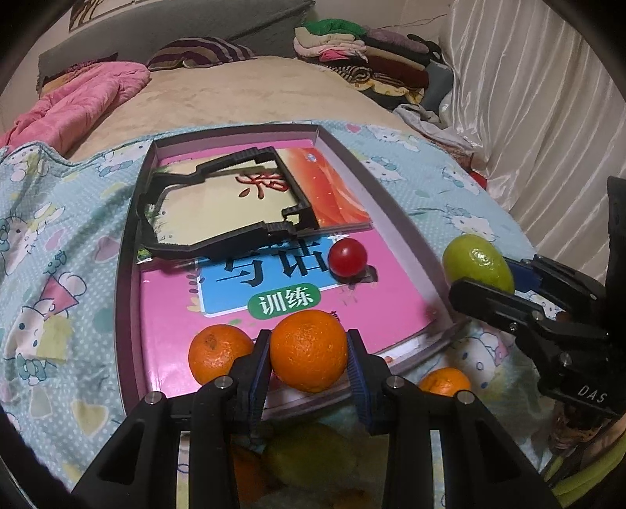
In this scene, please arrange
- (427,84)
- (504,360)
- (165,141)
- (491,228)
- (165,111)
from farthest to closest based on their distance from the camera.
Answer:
(427,84) > (165,111) > (491,228) > (165,141) > (504,360)

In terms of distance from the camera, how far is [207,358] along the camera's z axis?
107 mm

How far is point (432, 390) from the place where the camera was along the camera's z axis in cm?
12.4

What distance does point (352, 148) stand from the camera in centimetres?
32.0

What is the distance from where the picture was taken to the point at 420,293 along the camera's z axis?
186 mm

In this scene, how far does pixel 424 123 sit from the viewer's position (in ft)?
3.473

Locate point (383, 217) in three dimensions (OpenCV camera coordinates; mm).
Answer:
(70, -55, 222)

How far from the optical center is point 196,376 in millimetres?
106

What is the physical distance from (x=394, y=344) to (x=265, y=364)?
0.101 m

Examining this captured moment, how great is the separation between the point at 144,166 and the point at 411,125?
1369 millimetres

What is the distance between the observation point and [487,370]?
0.146 m

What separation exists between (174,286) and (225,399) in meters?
0.114

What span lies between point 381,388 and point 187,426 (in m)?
0.071

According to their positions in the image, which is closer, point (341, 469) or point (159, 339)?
point (341, 469)

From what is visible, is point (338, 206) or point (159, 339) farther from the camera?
point (338, 206)

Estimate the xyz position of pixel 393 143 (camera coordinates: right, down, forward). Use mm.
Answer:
(150, -236, 371)

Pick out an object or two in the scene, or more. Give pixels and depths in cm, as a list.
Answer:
- round orange [309, 351]: 10.0 cm
- shallow grey cardboard box [127, 274]: 13.0 cm

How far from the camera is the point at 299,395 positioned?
12.9 centimetres
